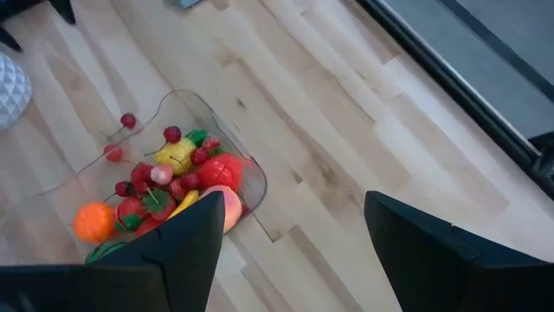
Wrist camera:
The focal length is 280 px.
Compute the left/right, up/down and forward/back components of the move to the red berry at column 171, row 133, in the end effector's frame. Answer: left 0.147 metres; down 0.047 metres; forward 0.262 metres
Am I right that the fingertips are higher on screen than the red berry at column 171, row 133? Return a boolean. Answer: false
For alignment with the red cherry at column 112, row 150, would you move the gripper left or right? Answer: left
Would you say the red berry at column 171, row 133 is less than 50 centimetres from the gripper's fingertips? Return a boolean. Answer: true
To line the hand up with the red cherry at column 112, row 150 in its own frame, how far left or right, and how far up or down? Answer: left 0.245 metres; down 0.079 metres
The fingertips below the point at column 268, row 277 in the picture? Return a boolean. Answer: false
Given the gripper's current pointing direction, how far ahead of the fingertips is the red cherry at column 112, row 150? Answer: 0.286 metres
